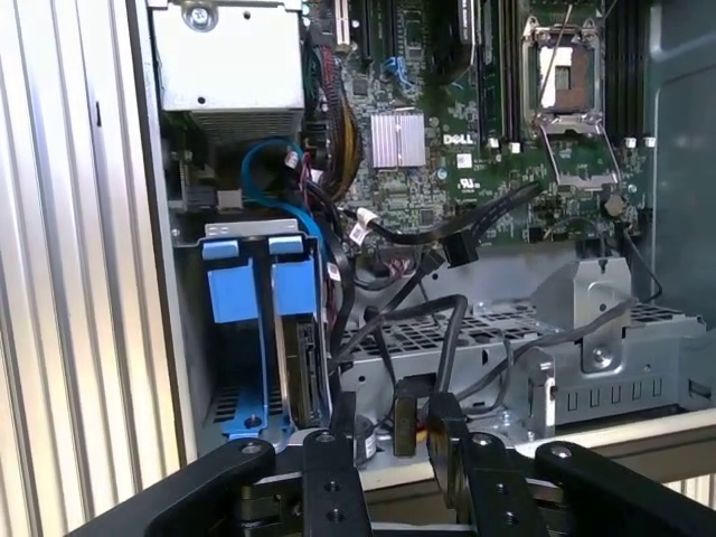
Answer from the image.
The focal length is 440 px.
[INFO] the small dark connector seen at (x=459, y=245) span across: 14mm.
